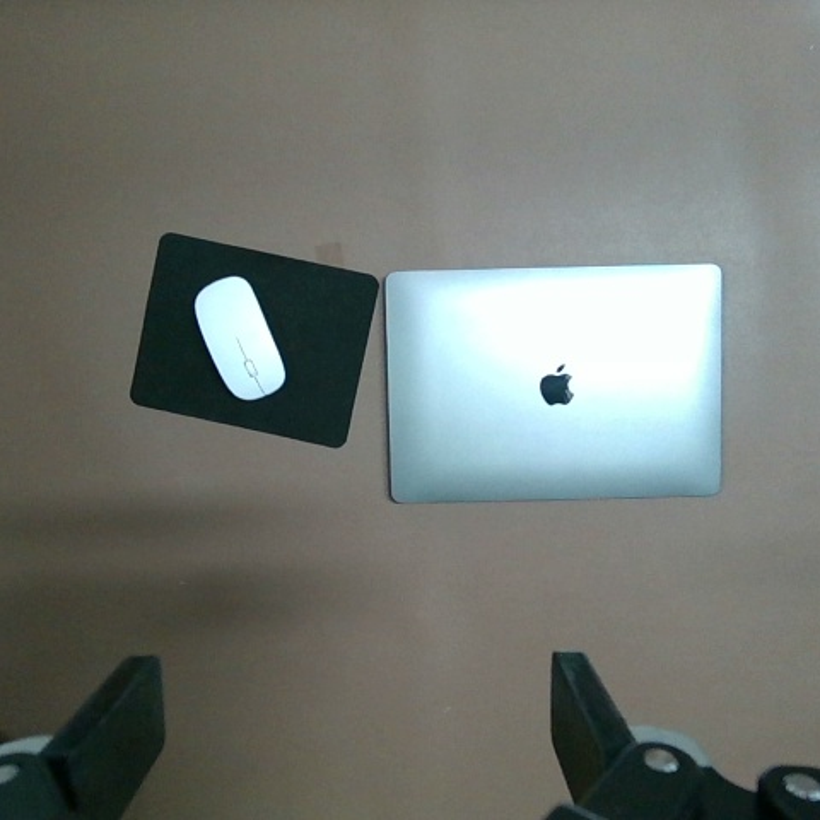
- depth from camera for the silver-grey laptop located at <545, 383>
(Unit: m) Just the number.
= 0.601
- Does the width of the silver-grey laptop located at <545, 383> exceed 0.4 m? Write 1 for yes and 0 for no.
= 0
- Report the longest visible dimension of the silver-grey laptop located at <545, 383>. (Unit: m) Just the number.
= 0.301
